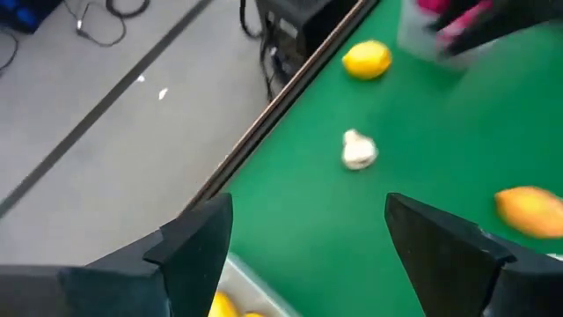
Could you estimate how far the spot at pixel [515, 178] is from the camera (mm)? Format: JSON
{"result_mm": 392}
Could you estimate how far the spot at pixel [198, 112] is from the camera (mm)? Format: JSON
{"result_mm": 1408}
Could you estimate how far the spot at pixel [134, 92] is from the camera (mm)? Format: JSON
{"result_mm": 1488}
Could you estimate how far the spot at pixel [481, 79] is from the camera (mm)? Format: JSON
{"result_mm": 440}
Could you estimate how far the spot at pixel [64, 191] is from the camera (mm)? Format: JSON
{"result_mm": 1357}
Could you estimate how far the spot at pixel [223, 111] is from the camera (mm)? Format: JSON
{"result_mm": 1394}
